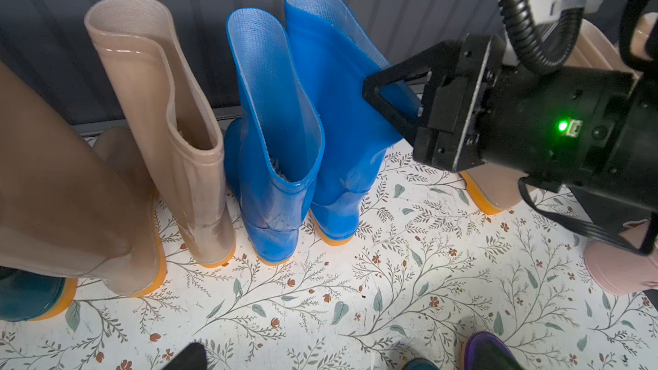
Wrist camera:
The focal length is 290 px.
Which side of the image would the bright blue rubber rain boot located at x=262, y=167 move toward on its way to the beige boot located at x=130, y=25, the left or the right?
left
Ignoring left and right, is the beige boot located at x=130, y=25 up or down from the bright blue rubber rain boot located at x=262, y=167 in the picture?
up
